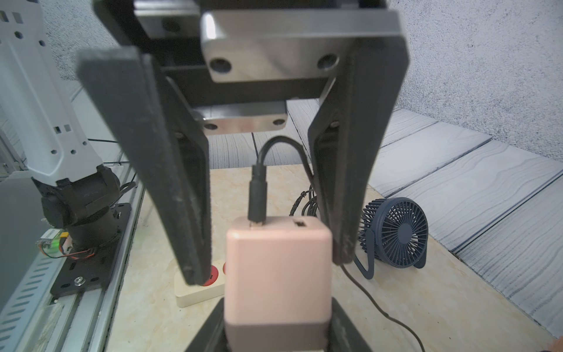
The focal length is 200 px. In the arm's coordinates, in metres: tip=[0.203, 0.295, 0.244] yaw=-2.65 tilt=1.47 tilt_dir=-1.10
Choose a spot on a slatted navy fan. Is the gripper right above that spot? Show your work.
Slatted navy fan: at (393, 224)
Spot straight below the gripper: (280, 300)
Gap right in the picture ≈ 0.229 m
Gap up in the picture ≈ 0.222 m
Picture right, in the arm's axes = (cos(yaw), sin(yaw)) = (cos(-2.65), sin(-2.65)) = (-0.882, -0.472)
Picture up, in the arm's axes = (-sin(yaw), cos(yaw)) = (0.472, -0.882)
Move = gap right * picture right + gap up * picture up = 0.229 * (-0.882, -0.472) + 0.222 * (0.472, -0.882) = (-0.097, -0.304) m
Goal = tip + move = (0.203, 0.295) + (-0.097, -0.304) = (0.106, -0.009) m
Length of the move = sqrt((-0.097)^2 + (-0.304)^2) = 0.319 m
Lined up (within 0.02 m)? 0.319 >= 0.02, so no
